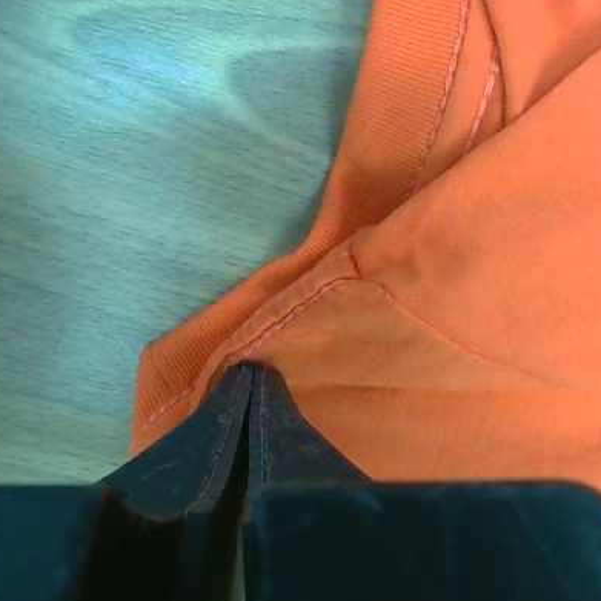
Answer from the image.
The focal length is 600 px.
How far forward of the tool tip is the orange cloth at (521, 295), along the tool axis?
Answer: 1.0 cm
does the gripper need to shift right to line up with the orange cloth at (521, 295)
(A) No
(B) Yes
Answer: B
